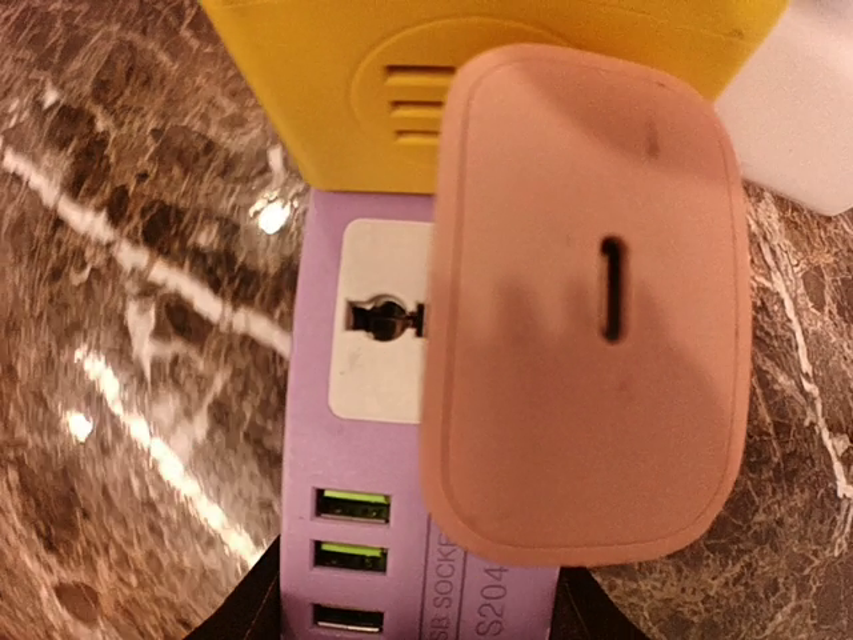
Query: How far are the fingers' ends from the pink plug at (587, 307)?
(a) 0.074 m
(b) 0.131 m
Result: (a) 0.074 m
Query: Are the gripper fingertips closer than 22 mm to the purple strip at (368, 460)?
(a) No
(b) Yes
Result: (a) No
